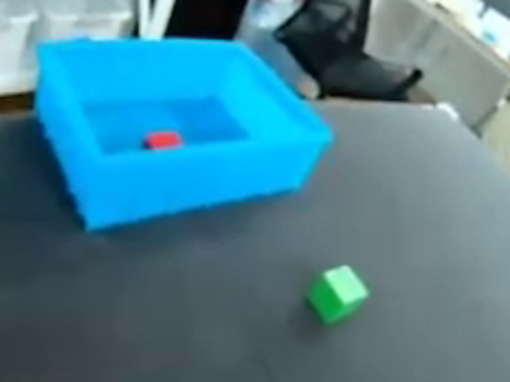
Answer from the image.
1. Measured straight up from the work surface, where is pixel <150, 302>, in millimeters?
It's 0 millimeters up.
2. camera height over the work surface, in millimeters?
The camera is at 260 millimeters.
